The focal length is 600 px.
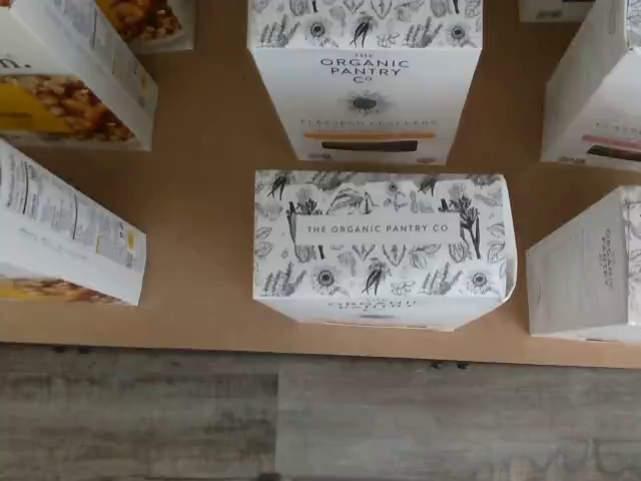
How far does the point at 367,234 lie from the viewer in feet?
0.93

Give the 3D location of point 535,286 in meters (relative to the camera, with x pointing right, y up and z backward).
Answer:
(0.147, -0.025, -0.432)

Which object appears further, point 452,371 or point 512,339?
point 452,371

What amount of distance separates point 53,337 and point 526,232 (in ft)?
1.24

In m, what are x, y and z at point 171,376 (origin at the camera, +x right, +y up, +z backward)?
(-0.139, -0.110, -0.535)

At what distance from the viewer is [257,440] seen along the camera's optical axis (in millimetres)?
518

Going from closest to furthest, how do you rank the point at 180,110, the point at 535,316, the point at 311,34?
the point at 311,34 < the point at 535,316 < the point at 180,110

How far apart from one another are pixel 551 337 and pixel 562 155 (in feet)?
0.45

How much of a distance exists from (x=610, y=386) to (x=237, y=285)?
1.050 ft

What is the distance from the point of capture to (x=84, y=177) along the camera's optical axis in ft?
1.63

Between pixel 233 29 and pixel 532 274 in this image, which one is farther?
pixel 233 29

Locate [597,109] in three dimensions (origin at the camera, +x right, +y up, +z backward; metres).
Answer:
(0.163, 0.086, -0.369)

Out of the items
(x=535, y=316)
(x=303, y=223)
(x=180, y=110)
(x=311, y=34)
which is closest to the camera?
(x=303, y=223)

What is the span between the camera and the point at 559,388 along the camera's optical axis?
51.0cm

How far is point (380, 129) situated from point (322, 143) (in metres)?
0.05

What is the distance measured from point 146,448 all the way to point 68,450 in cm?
6.9

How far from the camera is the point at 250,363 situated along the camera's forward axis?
20.97 inches

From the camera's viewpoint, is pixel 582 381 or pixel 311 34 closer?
pixel 311 34

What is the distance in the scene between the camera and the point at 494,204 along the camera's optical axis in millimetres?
277

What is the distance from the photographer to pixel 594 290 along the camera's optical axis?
12.43 inches

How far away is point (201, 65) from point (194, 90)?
0.076ft

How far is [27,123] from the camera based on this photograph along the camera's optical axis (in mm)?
447

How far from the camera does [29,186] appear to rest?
31.4cm
